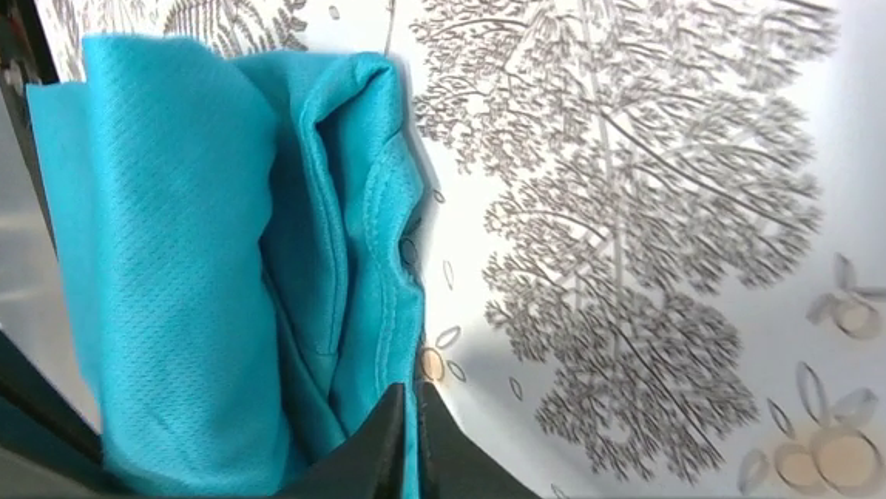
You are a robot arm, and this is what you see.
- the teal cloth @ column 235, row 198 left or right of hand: left
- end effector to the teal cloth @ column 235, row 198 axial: 3.9 cm
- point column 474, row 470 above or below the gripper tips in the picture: below
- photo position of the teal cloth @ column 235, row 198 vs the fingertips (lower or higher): higher
